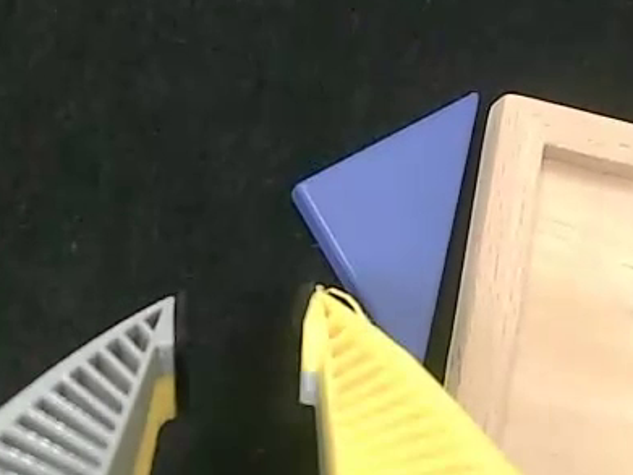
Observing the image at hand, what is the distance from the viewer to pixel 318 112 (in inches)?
6.53

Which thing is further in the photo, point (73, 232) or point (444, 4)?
point (444, 4)

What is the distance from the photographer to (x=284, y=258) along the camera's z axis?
0.158 metres

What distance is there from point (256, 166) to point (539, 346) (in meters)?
0.072

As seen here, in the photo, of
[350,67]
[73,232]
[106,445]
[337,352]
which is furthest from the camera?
[350,67]

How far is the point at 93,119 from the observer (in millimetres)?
154

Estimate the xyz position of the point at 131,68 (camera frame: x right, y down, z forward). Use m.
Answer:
(-0.041, -0.037, 0.159)

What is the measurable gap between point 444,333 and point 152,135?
76 millimetres

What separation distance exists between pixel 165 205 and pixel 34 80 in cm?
4.0

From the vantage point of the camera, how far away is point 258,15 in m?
0.167

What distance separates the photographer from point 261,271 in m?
0.156

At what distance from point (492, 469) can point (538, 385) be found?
0.071 m

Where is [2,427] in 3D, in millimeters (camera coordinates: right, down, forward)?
(-41, 25, 94)

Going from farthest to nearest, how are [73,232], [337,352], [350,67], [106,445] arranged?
[350,67]
[73,232]
[337,352]
[106,445]

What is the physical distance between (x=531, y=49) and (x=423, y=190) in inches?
1.91

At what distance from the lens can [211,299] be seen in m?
0.153

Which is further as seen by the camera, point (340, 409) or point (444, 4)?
point (444, 4)

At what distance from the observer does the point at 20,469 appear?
0.286 ft

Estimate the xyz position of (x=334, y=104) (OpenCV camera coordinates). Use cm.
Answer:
(0.4, -3.0, 16.7)

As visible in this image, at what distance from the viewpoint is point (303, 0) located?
0.170 meters

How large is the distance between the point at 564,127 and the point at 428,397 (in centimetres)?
8.7

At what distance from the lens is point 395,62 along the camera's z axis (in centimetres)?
17.2

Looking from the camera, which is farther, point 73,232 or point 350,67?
point 350,67
